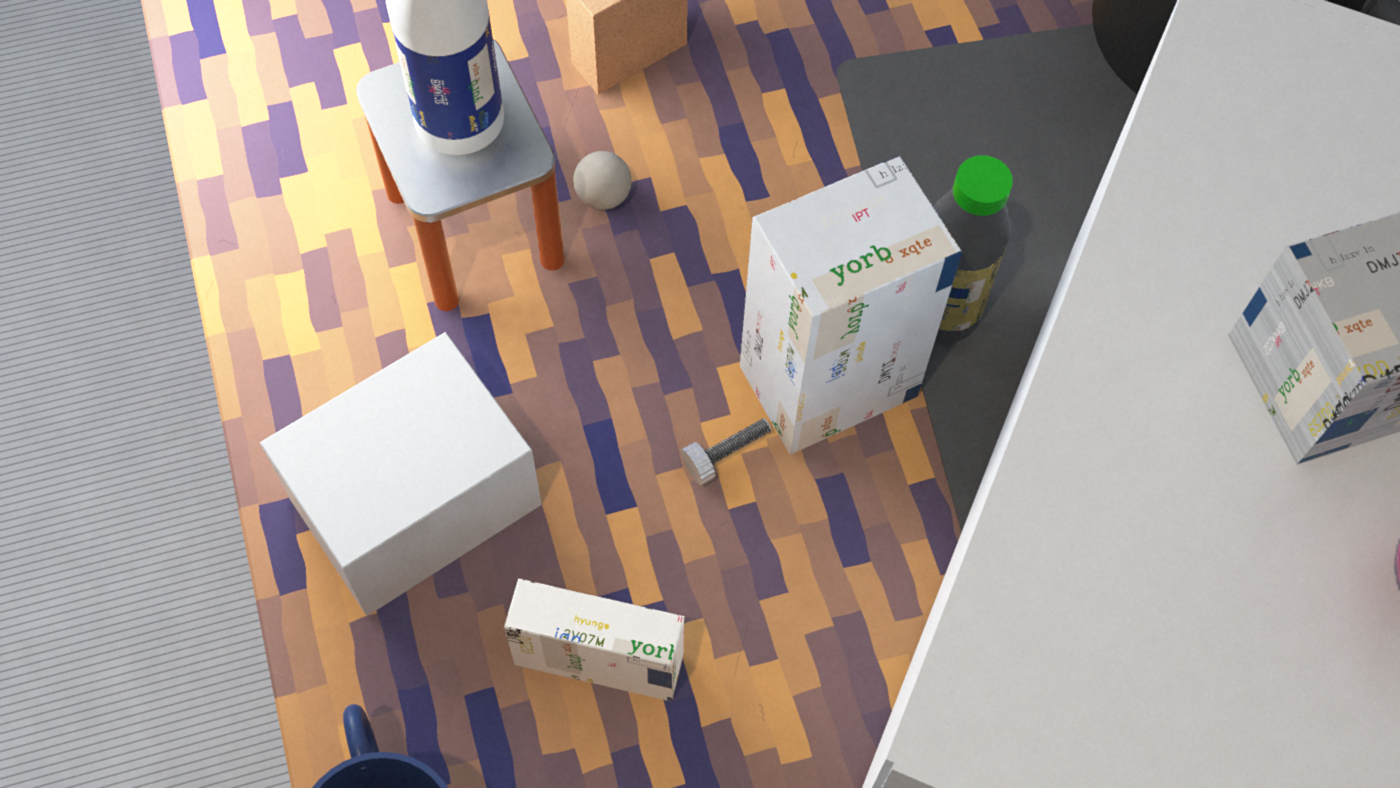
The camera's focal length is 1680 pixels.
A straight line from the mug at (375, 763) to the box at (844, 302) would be 0.325 metres long.
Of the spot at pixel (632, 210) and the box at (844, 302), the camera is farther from the spot at pixel (632, 210).
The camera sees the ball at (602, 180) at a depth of 1.031 metres.
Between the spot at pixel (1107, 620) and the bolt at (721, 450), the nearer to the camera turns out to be the spot at pixel (1107, 620).
